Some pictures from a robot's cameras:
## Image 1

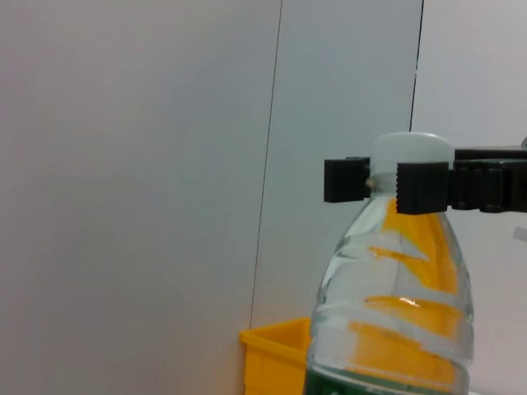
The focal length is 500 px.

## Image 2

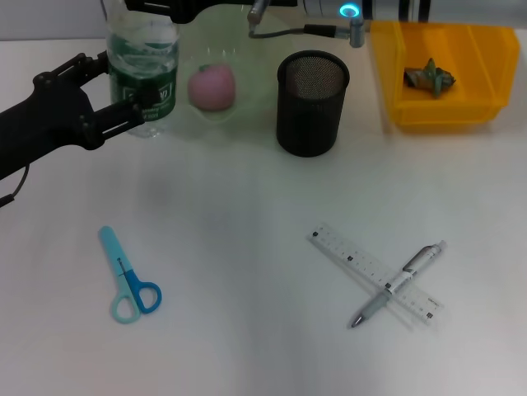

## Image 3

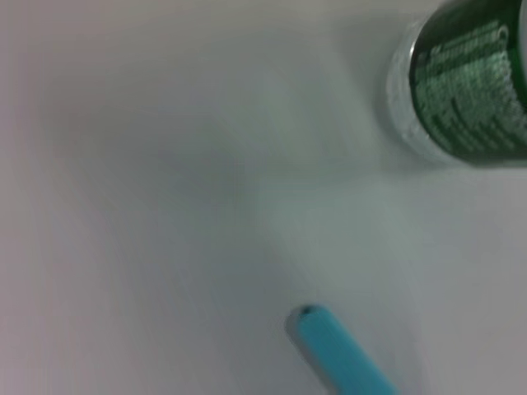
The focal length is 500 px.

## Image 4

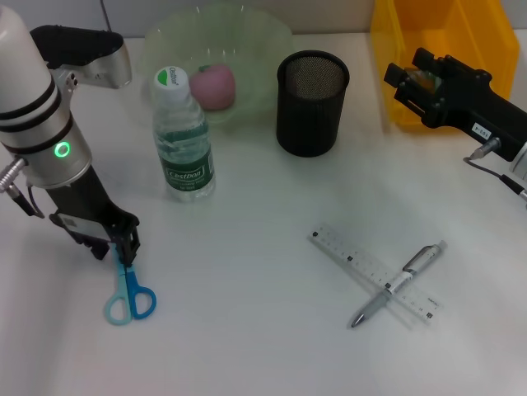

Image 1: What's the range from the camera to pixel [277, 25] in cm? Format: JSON {"value_cm": 59.4}
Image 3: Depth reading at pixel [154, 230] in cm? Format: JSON {"value_cm": 18.2}
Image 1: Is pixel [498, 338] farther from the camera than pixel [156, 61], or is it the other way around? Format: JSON {"value": "pixel [498, 338]"}
